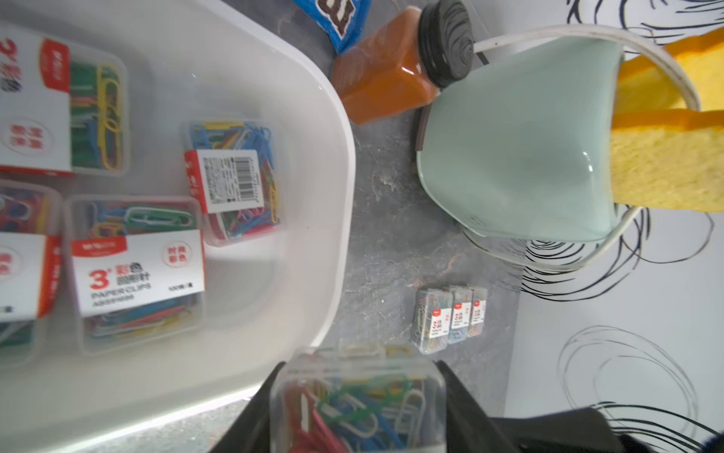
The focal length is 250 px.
Could you estimate how far pixel (301, 289) is from the camera in cm? Just the number.
Answer: 17.1
is pixel (460, 111) further away than 10 cm from cam
True or false?
Answer: true
does pixel (450, 434) sit further than 3.8 cm away from the lens
True or false?
Answer: true
